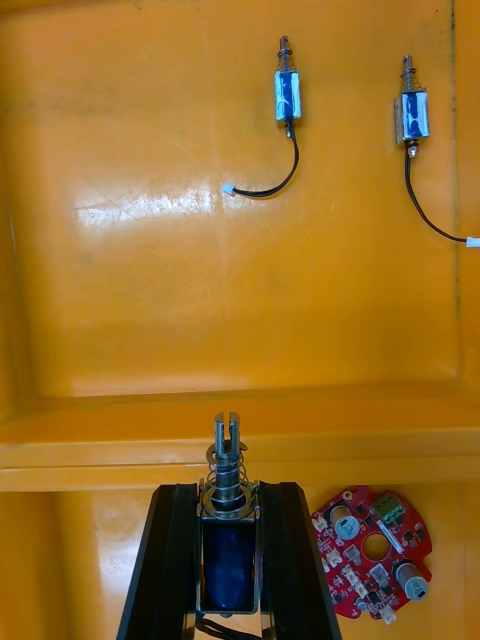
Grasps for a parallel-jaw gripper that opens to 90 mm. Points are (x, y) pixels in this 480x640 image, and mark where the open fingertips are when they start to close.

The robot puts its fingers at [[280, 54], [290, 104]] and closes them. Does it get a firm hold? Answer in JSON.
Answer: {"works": false, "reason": "too_narrow"}

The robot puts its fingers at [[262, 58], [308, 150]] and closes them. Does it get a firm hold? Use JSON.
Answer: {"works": false, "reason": "slips"}

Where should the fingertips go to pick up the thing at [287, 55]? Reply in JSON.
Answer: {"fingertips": [[256, 92], [316, 88]]}

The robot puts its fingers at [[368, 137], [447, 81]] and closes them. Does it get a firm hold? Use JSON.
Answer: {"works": true}

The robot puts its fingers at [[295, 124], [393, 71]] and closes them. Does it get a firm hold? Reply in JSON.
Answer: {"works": false, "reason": "misses"}

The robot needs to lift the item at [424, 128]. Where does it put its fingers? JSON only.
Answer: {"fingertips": [[377, 111], [439, 106]]}

